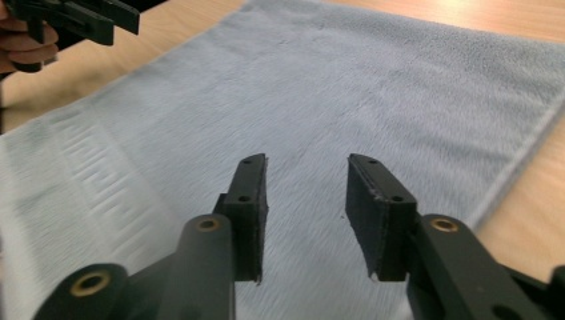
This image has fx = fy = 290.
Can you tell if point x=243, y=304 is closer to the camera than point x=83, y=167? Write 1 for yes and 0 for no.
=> 1
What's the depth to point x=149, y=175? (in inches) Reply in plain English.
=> That's 9.1 inches.
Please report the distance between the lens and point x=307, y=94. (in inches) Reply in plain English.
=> It's 10.2 inches away.
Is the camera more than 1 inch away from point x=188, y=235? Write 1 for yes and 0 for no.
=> 1
